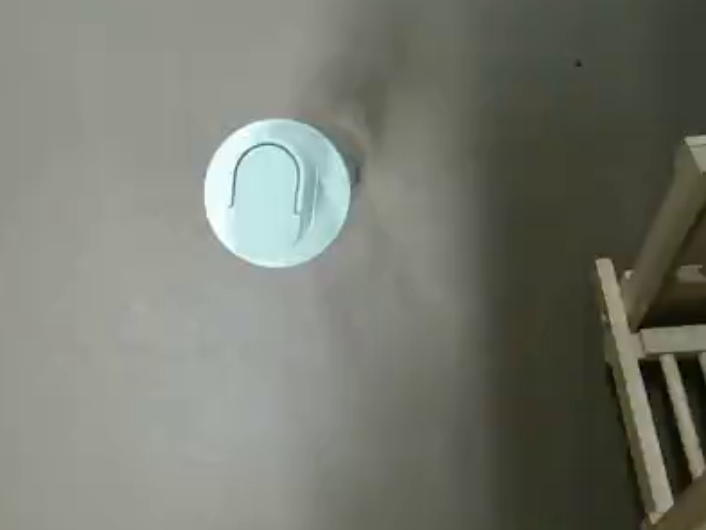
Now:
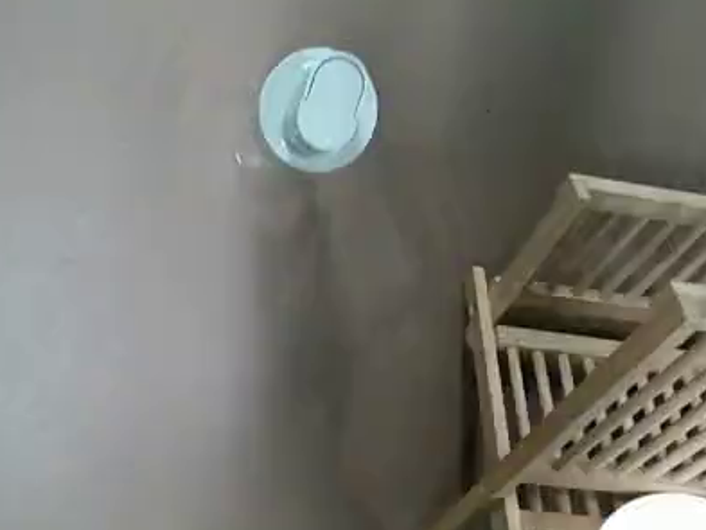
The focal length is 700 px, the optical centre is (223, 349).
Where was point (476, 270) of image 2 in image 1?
[603, 264]
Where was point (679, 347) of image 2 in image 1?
out of view
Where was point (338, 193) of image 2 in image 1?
[406, 211]
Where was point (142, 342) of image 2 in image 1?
[228, 414]
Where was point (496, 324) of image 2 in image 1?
[638, 329]
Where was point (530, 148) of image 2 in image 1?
[648, 93]
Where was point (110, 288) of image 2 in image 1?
[182, 366]
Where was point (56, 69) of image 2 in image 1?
[75, 159]
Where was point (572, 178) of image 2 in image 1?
[689, 144]
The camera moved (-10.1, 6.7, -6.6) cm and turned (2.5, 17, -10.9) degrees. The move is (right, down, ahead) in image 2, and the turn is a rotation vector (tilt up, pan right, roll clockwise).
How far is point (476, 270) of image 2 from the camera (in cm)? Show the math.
In image 1: (603, 264)
Lens distortion: small
Without the rotation = (603, 264) rotated by (-2.5, -17, 10.9) degrees = (371, 349)
Shift in x = 371 - 476 = -105 px
Pixels from centre = 371 - 223 = 148 px
Depth = (focal length * move right - pixels from centre * move ahead) / shift = (700 * (-10.1) - 148 * (-6.6)) / (-105) = (-7070 - (-976.8)) / (-105) = -6093.2 / (-105) = 58.0 cm
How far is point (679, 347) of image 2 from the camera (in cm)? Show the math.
In image 1: out of view, so can't triangulate
Depth ~ 38.0 cm
